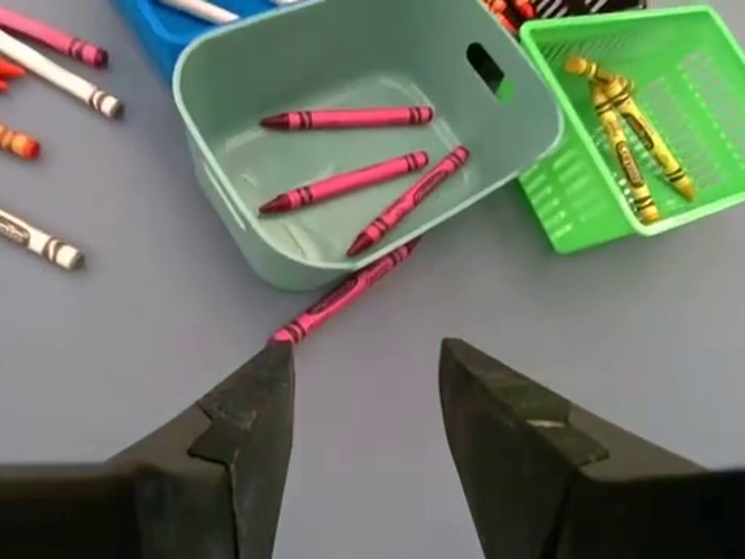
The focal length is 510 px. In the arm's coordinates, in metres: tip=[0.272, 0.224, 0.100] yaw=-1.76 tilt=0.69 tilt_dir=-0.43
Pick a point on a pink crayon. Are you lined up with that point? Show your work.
Pink crayon: pixel (382, 115)
Going straight down, the gripper lands at: (296, 399)
Offset right in the image ≈ 0.040 m
Offset up in the image ≈ 0.142 m
Image right, in the arm's axes = (cos(yaw), sin(yaw)) = (cos(-1.76), sin(-1.76)) = (-0.188, -0.982)
Image up, in the arm's axes = (-sin(yaw), cos(yaw)) = (0.982, -0.188)
Move = offset right × image right + offset up × image up = 0.040 × (-0.188, -0.982) + 0.142 × (0.982, -0.188) = (0.132, -0.066) m
Target = tip + move = (0.272, 0.224) + (0.132, -0.066) = (0.404, 0.158) m
Distance to move = √(0.132² + (-0.066)²) = 0.148 m
Lined up (within 0.02 m)? 0.148 ≥ 0.02, so no
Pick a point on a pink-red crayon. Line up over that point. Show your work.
Pink-red crayon: pixel (410, 199)
Going straight down, the gripper lands at: (296, 399)
Offset right in the image ≈ 0.053 m
Offset up in the image ≈ 0.096 m
Image right, in the arm's axes = (cos(yaw), sin(yaw)) = (cos(-1.76), sin(-1.76)) = (-0.188, -0.982)
Image up, in the arm's axes = (-sin(yaw), cos(yaw)) = (0.982, -0.188)
Move = offset right × image right + offset up × image up = 0.053 × (-0.188, -0.982) + 0.096 × (0.982, -0.188) = (0.084, -0.070) m
Target = tip + move = (0.272, 0.224) + (0.084, -0.070) = (0.356, 0.154) m
Distance to move = √(0.084² + (-0.070)²) = 0.109 m
Lined up to begin with (within 0.02 m)? 0.109 ≥ 0.02, so no
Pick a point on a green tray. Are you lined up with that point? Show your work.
Green tray: pixel (706, 101)
Going straight down, the gripper lands at: (296, 399)
Offset right in the image ≈ 0.237 m
Offset up in the image ≈ 0.175 m
Image right, in the arm's axes = (cos(yaw), sin(yaw)) = (cos(-1.76), sin(-1.76)) = (-0.188, -0.982)
Image up, in the arm's axes = (-sin(yaw), cos(yaw)) = (0.982, -0.188)
Move = offset right × image right + offset up × image up = 0.237 × (-0.188, -0.982) + 0.175 × (0.982, -0.188) = (0.127, -0.266) m
Target = tip + move = (0.272, 0.224) + (0.127, -0.266) = (0.399, -0.042) m
Distance to move = √(0.127² + (-0.266)²) = 0.295 m
Lined up (within 0.02 m)? 0.295 ≥ 0.02, so no
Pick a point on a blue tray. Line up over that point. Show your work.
Blue tray: pixel (173, 38)
Going straight down, the gripper lands at: (296, 399)
Offset right in the image ≈ -0.061 m
Offset up in the image ≈ 0.145 m
Image right, in the arm's axes = (cos(yaw), sin(yaw)) = (cos(-1.76), sin(-1.76)) = (-0.188, -0.982)
Image up, in the arm's axes = (-sin(yaw), cos(yaw)) = (0.982, -0.188)
Move = offset right × image right + offset up × image up = -0.061 × (-0.188, -0.982) + 0.145 × (0.982, -0.188) = (0.154, 0.033) m
Target = tip + move = (0.272, 0.224) + (0.154, 0.033) = (0.426, 0.257) m
Distance to move = √(0.154² + 0.033²) = 0.157 m
Lined up to begin with (within 0.02 m)? 0.157 ≥ 0.02, so no
